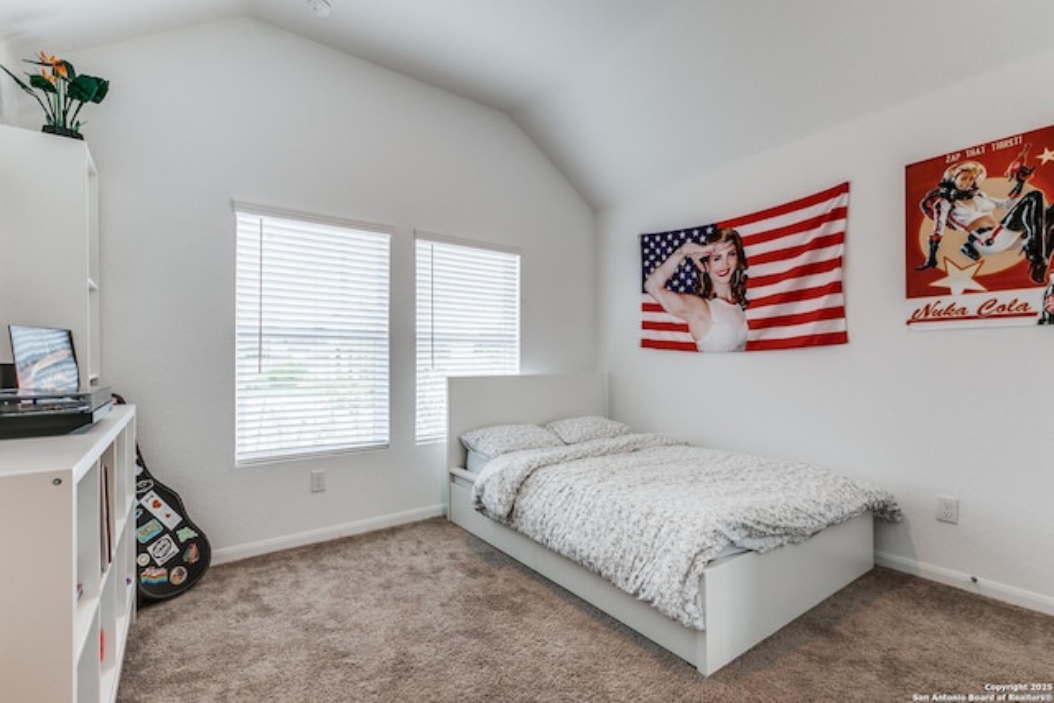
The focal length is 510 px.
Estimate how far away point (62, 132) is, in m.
1.918
